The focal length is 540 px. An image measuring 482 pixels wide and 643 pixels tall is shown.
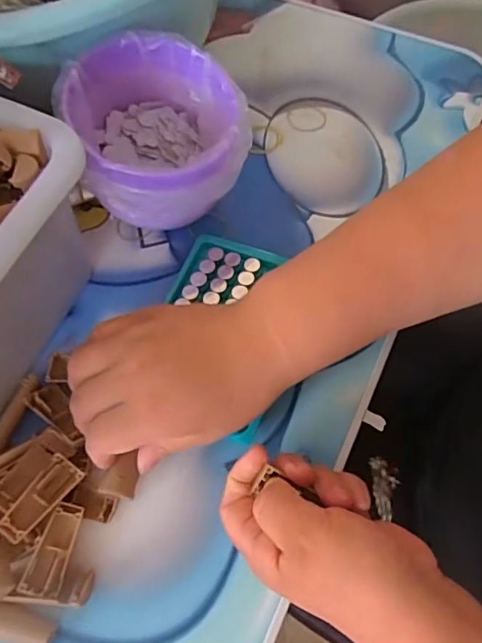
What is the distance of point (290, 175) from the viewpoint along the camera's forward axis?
0.44 meters

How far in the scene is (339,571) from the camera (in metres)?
0.23

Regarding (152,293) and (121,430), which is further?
(152,293)

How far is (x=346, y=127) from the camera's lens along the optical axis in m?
0.46

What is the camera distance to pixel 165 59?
1.267 ft

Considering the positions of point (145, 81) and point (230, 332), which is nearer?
point (230, 332)

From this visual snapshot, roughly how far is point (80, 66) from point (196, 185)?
0.10m

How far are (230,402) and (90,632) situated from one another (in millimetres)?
153

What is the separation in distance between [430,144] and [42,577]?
419mm

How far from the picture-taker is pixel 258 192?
0.43m

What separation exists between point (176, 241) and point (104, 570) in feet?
0.75

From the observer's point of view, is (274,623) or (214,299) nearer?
(274,623)

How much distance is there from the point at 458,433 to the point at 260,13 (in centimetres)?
43.3

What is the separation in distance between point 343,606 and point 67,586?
164mm

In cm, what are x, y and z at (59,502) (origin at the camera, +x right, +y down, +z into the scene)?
(-10.4, 10.5, 32.1)

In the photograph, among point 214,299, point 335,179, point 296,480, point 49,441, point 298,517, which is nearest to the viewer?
point 298,517

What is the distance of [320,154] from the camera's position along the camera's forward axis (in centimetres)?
44.6

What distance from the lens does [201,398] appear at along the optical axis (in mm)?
286

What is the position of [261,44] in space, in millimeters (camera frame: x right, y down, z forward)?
(21, -254, 511)

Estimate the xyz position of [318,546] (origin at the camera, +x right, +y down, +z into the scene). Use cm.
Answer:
(3.5, 10.1, 23.5)

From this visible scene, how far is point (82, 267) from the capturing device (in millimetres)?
405

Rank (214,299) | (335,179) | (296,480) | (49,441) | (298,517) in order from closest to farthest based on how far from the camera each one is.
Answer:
(298,517) < (296,480) < (49,441) < (214,299) < (335,179)

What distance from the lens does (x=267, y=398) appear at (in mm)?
295
